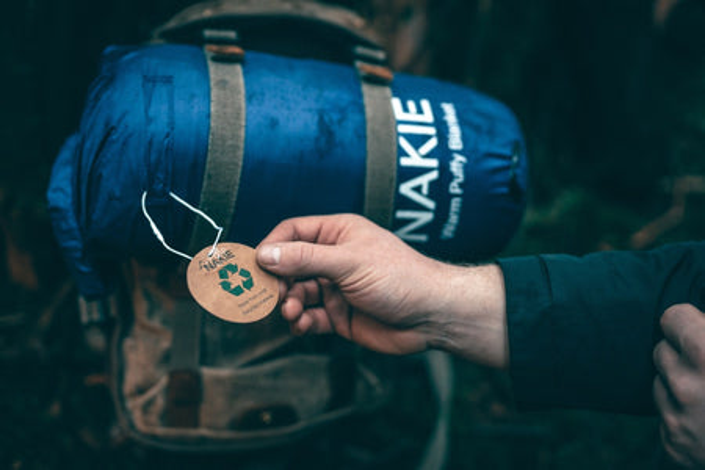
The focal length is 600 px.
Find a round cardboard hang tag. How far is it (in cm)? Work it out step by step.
Position in the image: (232, 284)
Opposite edges: (191, 260), (274, 306)
Span in the image = sqrt((274 - 191)**2 + (306 - 260)**2) = 95 px
True span ~ 6.1 cm
Distance = focal length * true span / span in the image = 600 * 6.1 / 95 = 38.5 cm
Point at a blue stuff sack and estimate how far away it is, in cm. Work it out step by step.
Position in the image: (279, 157)
Opposite edges: (58, 157), (524, 157)
Span in the image = 524 - 58 = 466 px
True span ~ 34.8 cm
Distance = focal length * true span / span in the image = 600 * 34.8 / 466 = 44.8 cm
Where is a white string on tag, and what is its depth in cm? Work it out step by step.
Position in the image: (188, 207)
Opposite edges: (143, 210), (220, 240)
Span in the image = sqrt((220 - 143)**2 + (240 - 210)**2) = 83 px
True span ~ 5.5 cm
Distance = focal length * true span / span in the image = 600 * 5.5 / 83 = 39.8 cm
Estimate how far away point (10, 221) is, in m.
0.577
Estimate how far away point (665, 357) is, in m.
0.400
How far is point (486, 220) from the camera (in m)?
0.509
